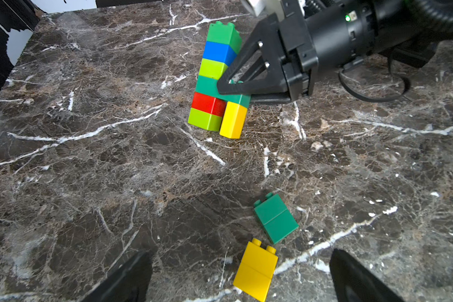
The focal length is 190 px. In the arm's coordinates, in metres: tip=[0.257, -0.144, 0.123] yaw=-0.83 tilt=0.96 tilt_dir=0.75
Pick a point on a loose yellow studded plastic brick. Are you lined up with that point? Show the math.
Loose yellow studded plastic brick: at (255, 270)
Going straight down, the gripper lands at: (238, 258)
Offset right in the picture ≈ 0.016 m
Offset up in the picture ≈ -0.011 m
Picture right, in the arm's axes = (cos(yaw), sin(yaw)) = (cos(-0.83), sin(-0.83)) = (0.675, -0.738)
Picture up, in the arm's axes = (-sin(yaw), cos(yaw)) = (0.738, 0.675)
Move = offset right × picture right + offset up × picture up = 0.016 × (0.675, -0.738) + (-0.011) × (0.738, 0.675) = (0.003, -0.019) m
Goal = tip + move = (0.257, -0.144) + (0.003, -0.019) = (0.260, -0.163) m
Length of the move = √(0.003² + (-0.019)²) = 0.019 m
Lined up (within 0.02 m)? 0.019 < 0.02, so yes
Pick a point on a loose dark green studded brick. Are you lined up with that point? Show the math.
Loose dark green studded brick: at (275, 217)
Going straight down, the gripper lands at: (238, 258)
Offset right in the picture ≈ 0.039 m
Offset up in the picture ≈ 0.035 m
Picture right, in the arm's axes = (cos(yaw), sin(yaw)) = (cos(-0.83), sin(-0.83)) = (0.675, -0.738)
Picture up, in the arm's axes = (-sin(yaw), cos(yaw)) = (0.738, 0.675)
Move = offset right × picture right + offset up × picture up = 0.039 × (0.675, -0.738) + 0.035 × (0.738, 0.675) = (0.052, -0.005) m
Goal = tip + move = (0.257, -0.144) + (0.052, -0.005) = (0.309, -0.149) m
Length of the move = √(0.052² + (-0.005)²) = 0.052 m
Lined up (within 0.02 m)? 0.052 ≥ 0.02, so no
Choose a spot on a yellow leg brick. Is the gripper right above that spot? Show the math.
Yellow leg brick: at (233, 120)
Going straight down, the gripper lands at: (238, 258)
Offset right in the picture ≈ -0.006 m
Offset up in the picture ≈ 0.141 m
Picture right, in the arm's axes = (cos(yaw), sin(yaw)) = (cos(-0.83), sin(-0.83)) = (0.675, -0.738)
Picture up, in the arm's axes = (-sin(yaw), cos(yaw)) = (0.738, 0.675)
Move = offset right × picture right + offset up × picture up = -0.006 × (0.675, -0.738) + 0.141 × (0.738, 0.675) = (0.100, 0.100) m
Goal = tip + move = (0.257, -0.144) + (0.100, 0.100) = (0.357, -0.044) m
Length of the move = √(0.100² + 0.100²) = 0.141 m
Lined up (within 0.02 m)? 0.141 ≥ 0.02, so no
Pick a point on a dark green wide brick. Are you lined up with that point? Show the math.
Dark green wide brick: at (207, 85)
Going straight down, the gripper lands at: (238, 258)
Offset right in the picture ≈ -0.038 m
Offset up in the picture ≈ 0.176 m
Picture right, in the arm's axes = (cos(yaw), sin(yaw)) = (cos(-0.83), sin(-0.83)) = (0.675, -0.738)
Picture up, in the arm's axes = (-sin(yaw), cos(yaw)) = (0.738, 0.675)
Move = offset right × picture right + offset up × picture up = -0.038 × (0.675, -0.738) + 0.176 × (0.738, 0.675) = (0.104, 0.147) m
Goal = tip + move = (0.257, -0.144) + (0.104, 0.147) = (0.361, 0.003) m
Length of the move = √(0.104² + 0.147²) = 0.180 m
Lined up (within 0.02 m)? 0.180 ≥ 0.02, so no
